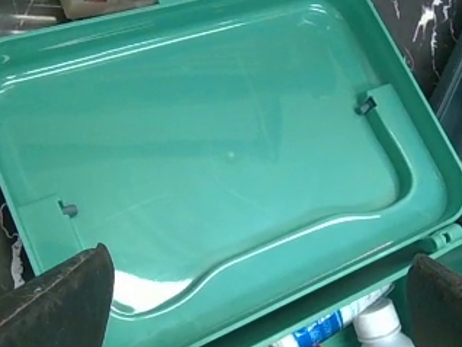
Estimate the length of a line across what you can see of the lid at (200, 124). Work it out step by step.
True span ≈ 15.6 cm
Edge pixels: (143, 9), (289, 300)
Span in the image = √((289 − 143)² + (300 − 9)²) = 326 px
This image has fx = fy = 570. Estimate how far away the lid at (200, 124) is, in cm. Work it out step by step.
Distance = focal length × true span ÷ span in the image = 570 × 15.6 ÷ 326 = 27.3 cm
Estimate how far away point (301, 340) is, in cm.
33.5
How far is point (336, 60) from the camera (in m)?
0.33
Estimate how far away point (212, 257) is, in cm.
26.9
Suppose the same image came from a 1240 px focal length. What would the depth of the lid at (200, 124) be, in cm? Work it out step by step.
Distance = focal length × true span ÷ span in the image = 1240 × 15.6 ÷ 326 = 59.3 cm
